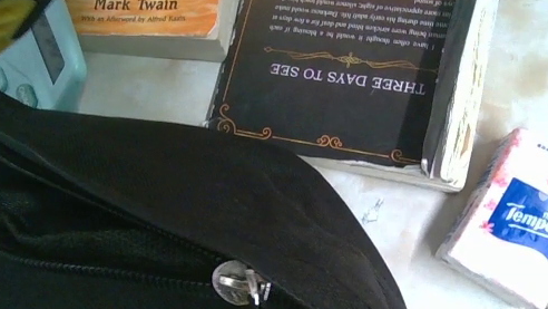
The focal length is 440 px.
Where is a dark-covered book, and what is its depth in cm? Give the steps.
Position in the image: (338, 65)
Edges: (238, 21), (471, 65)
Size in the image = √((471 - 238)² + (65 - 21)²) = 237 px
Actual size ≈ 13.4 cm
Depth = focal length · actual size / size in the image = 440 · 13.4 / 237 = 24.9 cm
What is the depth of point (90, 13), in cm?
25.4
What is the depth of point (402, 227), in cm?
23.7
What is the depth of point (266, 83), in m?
0.246
